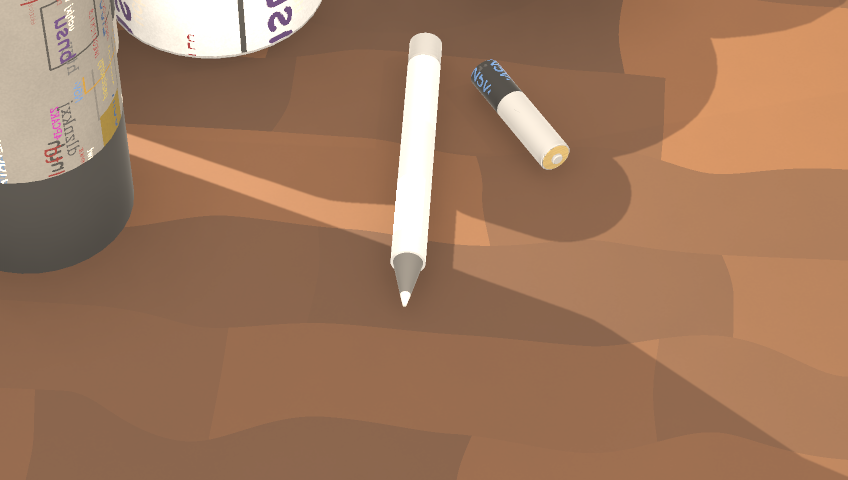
Q1. From this photo, how wide is the battery, in cm?
A1. The battery is approximately 1.0 cm in width.

Q2. how wide would u say the pen is
I need it in cm.
A2. The width across the pen works out to 1.0 cm.

Q3. depth of the pen
I need it in cm.
A3. The pen appears at a camera distance of 75.7 cm.

